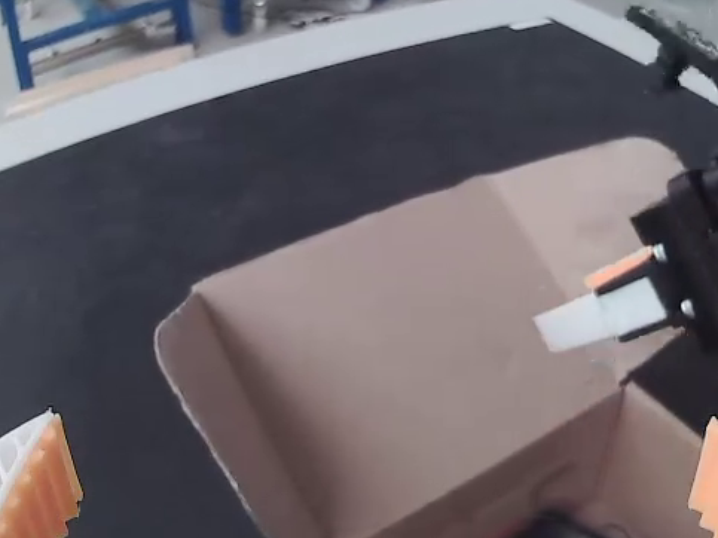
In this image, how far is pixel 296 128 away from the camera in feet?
2.62

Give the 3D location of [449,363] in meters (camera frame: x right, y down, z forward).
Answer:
(0.040, 0.041, 0.358)

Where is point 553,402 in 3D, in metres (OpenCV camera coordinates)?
(0.088, 0.060, 0.360)

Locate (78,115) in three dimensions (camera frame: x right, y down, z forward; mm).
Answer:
(-326, -180, 883)

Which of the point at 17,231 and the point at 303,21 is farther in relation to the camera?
the point at 303,21

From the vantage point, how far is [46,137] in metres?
0.84

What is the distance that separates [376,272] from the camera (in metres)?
0.37

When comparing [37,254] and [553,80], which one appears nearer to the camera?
[37,254]

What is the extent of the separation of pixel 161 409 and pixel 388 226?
0.21 meters

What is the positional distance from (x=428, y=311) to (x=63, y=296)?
354 millimetres

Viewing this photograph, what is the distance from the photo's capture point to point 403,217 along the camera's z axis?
382mm

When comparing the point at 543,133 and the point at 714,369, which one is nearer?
the point at 714,369

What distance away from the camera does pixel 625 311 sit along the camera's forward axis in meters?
0.32

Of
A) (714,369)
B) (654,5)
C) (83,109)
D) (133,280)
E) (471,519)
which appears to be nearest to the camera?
(471,519)

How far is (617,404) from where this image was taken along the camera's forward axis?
1.223 feet

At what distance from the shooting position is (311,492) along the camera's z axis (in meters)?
0.32

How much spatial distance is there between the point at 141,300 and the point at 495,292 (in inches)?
12.27

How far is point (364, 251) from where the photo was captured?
1.213ft

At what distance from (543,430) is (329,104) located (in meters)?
0.55

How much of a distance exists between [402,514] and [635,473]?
13.0 cm

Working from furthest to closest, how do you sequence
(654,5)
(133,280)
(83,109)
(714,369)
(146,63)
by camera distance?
1. (654,5)
2. (146,63)
3. (83,109)
4. (133,280)
5. (714,369)

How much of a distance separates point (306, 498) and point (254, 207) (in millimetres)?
398

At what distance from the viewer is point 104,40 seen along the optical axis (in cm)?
317.1
